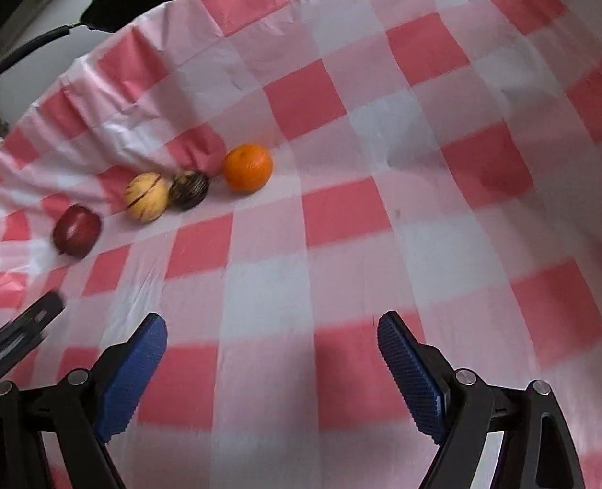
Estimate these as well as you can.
From the lens, the surface at 215,441 is about 0.124m away.
Of the surface at 361,139 and the surface at 334,273, the more remote from the camera is the surface at 361,139.
From the lens, the surface at 509,243 is about 0.146m away.
The distance between the lens and the surface at 167,140 is 0.248m.
The Euclidean distance from the surface at 361,139 to the surface at 267,374 measures 0.178m.
Of the surface at 267,374 and the surface at 434,165, the one sitting further away is the surface at 434,165.
